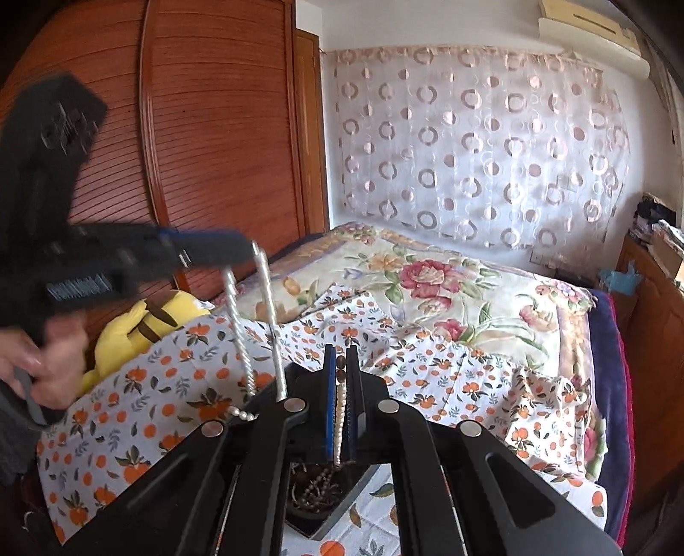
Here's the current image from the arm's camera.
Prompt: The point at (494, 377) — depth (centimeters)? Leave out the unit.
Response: 57

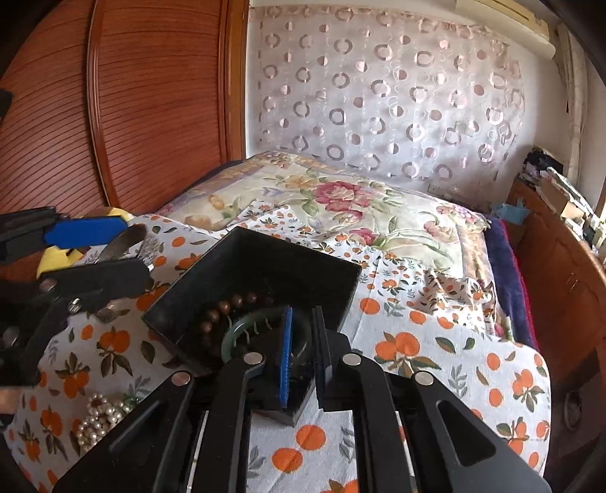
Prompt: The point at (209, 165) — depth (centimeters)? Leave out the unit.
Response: 111

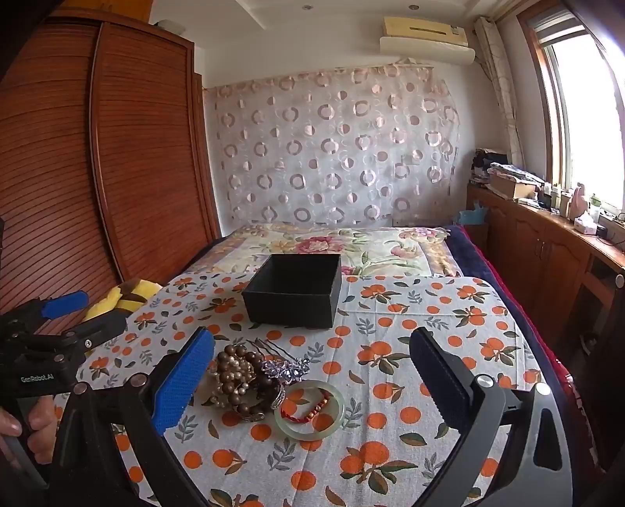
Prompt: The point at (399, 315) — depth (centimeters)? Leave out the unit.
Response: 33

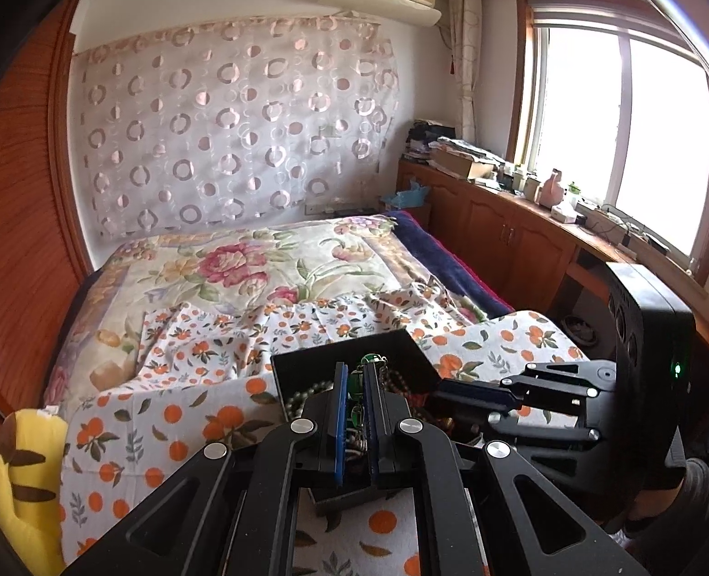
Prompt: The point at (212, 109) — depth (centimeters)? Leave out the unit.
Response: 135

